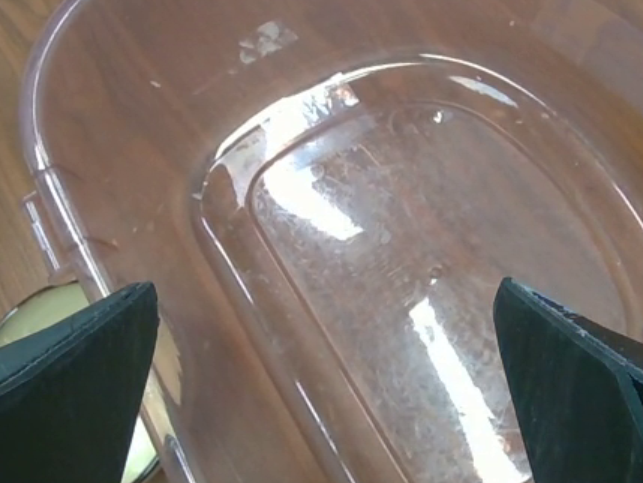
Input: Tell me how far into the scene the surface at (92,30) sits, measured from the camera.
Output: approximately 12.0 inches
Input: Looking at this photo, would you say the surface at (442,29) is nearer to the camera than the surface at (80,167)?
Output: no
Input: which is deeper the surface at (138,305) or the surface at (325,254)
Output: the surface at (325,254)
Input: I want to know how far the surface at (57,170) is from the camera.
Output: approximately 10.8 inches
